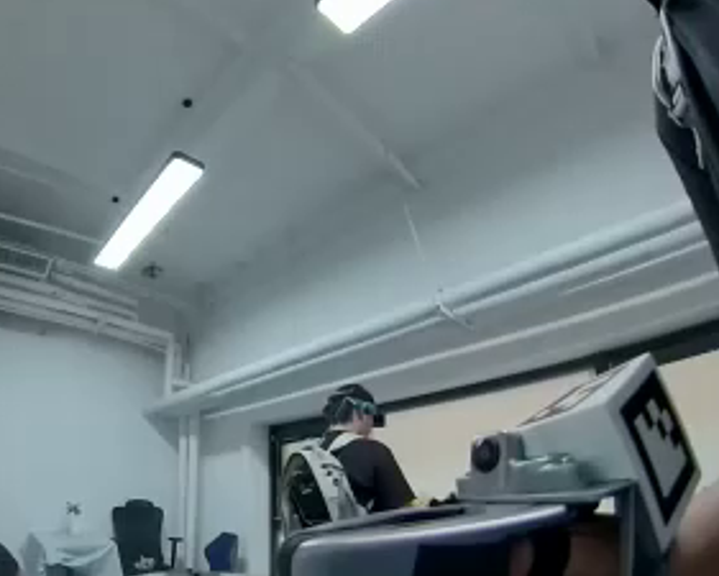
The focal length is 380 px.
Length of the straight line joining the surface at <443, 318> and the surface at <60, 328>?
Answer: about 350 cm
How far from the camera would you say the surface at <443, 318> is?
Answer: about 220 cm
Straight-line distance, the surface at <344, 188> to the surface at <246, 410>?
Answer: about 211 cm
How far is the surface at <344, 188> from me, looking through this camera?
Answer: about 332 cm
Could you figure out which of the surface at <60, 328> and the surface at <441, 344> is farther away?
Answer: the surface at <60, 328>
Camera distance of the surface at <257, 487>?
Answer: about 317 cm
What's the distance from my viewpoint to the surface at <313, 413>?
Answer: about 329 cm
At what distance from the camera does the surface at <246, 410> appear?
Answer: about 331 cm
